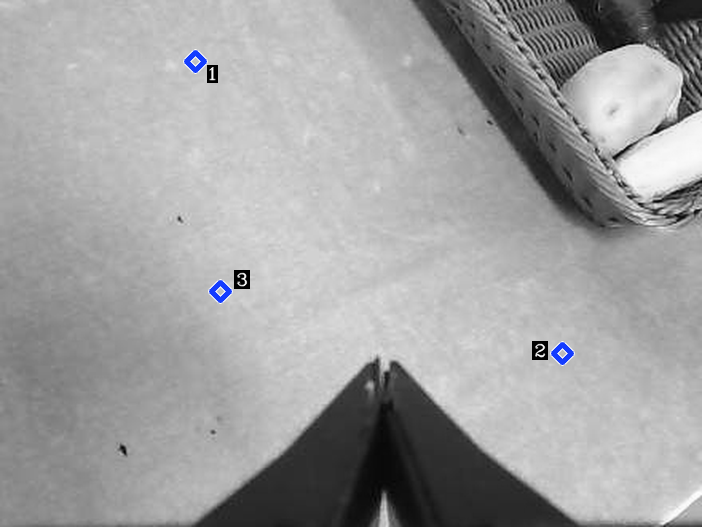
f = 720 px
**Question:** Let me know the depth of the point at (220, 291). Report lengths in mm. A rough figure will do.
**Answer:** The depth is 376 mm.

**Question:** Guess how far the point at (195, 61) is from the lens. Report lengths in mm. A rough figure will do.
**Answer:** Estimated at 441 mm.

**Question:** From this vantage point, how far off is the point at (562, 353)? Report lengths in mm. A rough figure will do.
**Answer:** 411 mm from the camera.

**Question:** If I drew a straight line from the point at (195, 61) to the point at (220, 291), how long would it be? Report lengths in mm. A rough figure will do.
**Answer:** It's about 154 mm.

